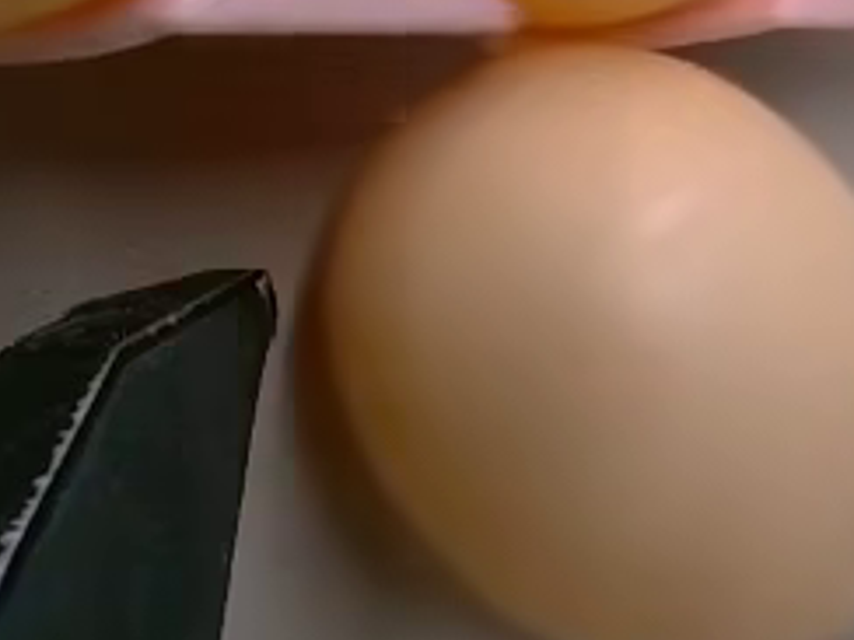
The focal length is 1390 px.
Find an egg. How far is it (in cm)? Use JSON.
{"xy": [624, 344], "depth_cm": 8.8}
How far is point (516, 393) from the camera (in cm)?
9.0
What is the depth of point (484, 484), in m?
0.09
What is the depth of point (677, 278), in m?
0.09
